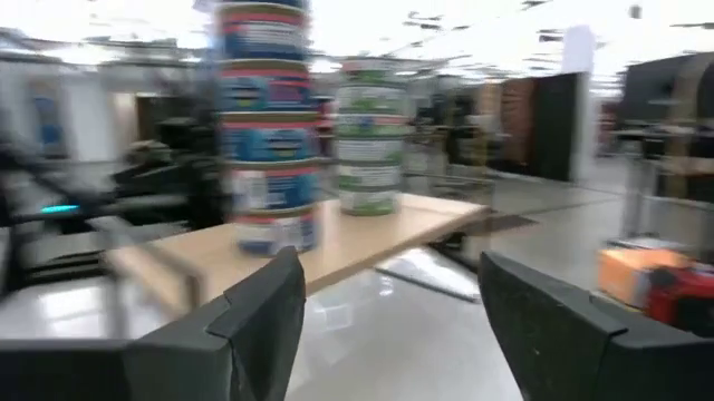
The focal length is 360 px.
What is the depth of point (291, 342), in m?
0.09
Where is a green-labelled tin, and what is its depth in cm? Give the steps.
Location: (360, 204)
Endpoints: (340, 202), (396, 202)
Size in the image = 396 - 340 = 56 px
Physical size ~ 7.1 cm
Depth = focal length * physical size / size in the image = 360 * 7.1 / 56 = 45.6 cm
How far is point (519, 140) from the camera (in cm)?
533.3
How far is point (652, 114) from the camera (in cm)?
253.8
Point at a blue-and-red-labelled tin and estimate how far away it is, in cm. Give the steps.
Location: (261, 27)
Endpoints: (222, 30), (304, 32)
Size in the image = sqrt((304 - 222)**2 + (32 - 30)**2) = 82 px
Physical size ~ 6.7 cm
Depth = focal length * physical size / size in the image = 360 * 6.7 / 82 = 29.4 cm
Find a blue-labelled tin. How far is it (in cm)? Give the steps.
Location: (273, 232)
Endpoints: (239, 237), (316, 227)
Size in the image = sqrt((316 - 239)**2 + (237 - 227)**2) = 78 px
Physical size ~ 7.1 cm
Depth = focal length * physical size / size in the image = 360 * 7.1 / 78 = 32.8 cm
